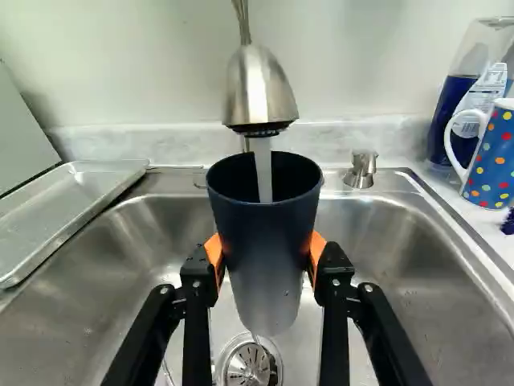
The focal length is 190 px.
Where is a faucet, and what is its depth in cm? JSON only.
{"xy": [259, 84], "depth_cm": 11.9}
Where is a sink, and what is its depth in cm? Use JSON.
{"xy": [401, 266], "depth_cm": 32.8}
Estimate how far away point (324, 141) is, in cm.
40.9
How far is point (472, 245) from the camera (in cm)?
22.7
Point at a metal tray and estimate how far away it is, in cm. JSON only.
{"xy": [68, 205], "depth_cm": 37.0}
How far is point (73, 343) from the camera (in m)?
0.274
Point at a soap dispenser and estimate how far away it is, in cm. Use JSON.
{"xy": [361, 169], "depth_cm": 33.8}
